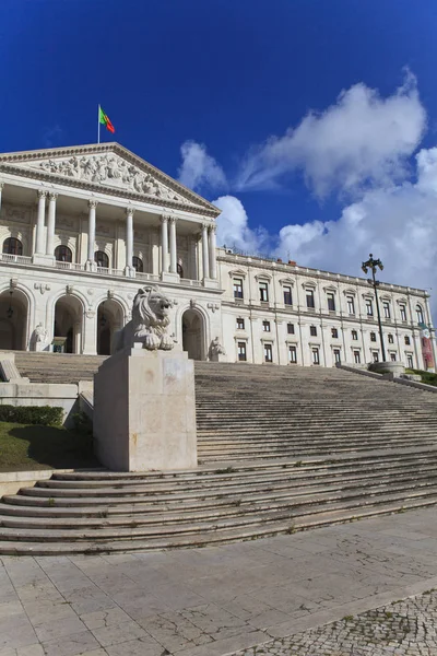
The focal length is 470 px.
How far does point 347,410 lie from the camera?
806 inches

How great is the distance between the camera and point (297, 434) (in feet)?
51.4

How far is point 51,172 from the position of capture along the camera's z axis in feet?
135

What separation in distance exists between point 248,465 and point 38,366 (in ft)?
50.2

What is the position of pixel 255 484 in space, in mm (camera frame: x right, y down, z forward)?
(765, 3278, 9742)

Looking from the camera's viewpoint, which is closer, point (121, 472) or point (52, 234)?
point (121, 472)

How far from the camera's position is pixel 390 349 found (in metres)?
64.4

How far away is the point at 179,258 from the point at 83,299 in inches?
545

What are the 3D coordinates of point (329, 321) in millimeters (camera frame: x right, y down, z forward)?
(14235, -771, 59812)

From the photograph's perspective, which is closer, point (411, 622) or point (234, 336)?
point (411, 622)

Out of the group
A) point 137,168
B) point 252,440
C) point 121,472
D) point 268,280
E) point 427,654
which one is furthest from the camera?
point 268,280

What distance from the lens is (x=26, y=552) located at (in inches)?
277

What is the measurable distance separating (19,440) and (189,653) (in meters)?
8.87

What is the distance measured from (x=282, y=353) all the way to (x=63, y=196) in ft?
95.5

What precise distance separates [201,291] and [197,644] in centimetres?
4226

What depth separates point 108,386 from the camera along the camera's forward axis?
11.5m

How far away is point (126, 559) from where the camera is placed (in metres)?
6.74

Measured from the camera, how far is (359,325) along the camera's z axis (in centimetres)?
6244

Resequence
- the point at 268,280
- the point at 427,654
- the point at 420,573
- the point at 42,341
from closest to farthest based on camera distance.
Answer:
the point at 427,654, the point at 420,573, the point at 42,341, the point at 268,280

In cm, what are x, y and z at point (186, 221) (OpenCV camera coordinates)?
(-332, -1098, 4803)

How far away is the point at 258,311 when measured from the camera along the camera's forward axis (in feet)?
178

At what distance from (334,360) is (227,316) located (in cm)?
1613

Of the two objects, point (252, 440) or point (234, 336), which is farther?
point (234, 336)
